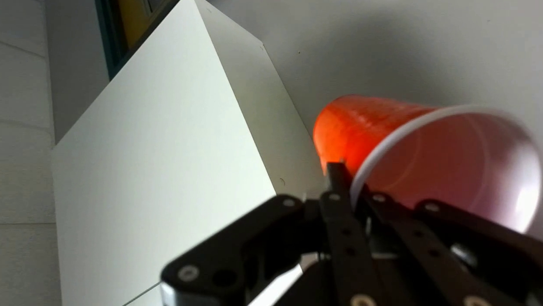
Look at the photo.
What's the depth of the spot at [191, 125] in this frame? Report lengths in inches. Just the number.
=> 28.2
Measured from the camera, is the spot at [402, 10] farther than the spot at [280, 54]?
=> No
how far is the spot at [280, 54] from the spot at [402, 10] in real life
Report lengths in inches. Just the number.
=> 13.6
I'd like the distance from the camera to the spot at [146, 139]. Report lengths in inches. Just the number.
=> 32.0
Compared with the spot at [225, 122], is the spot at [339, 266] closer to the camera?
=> Yes
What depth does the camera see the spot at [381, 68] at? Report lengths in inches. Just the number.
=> 30.1
